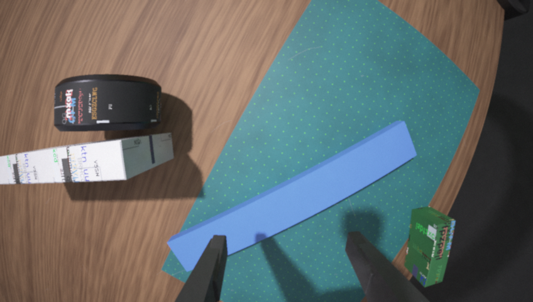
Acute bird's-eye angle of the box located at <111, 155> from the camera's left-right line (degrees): 4
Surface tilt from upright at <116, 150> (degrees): 90
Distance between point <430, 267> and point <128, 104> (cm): 27.3
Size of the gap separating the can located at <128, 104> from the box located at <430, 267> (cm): 23.8
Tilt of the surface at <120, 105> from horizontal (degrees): 47
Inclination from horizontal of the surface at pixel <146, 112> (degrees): 74
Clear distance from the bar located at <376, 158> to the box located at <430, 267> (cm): 5.5
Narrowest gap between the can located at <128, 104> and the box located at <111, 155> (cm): 0.5
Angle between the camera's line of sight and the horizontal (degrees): 83
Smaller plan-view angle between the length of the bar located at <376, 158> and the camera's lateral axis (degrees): 27
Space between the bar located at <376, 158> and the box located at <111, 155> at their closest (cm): 6.2
